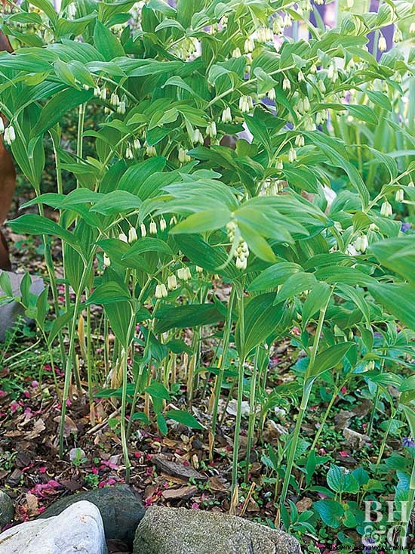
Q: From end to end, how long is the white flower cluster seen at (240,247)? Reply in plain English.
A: Looks like 0.2 ft.
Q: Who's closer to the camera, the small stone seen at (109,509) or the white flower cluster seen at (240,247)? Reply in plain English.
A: The white flower cluster is closer to the camera.
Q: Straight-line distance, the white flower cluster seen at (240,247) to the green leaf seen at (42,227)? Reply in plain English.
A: Estimated: 1.4 ft.
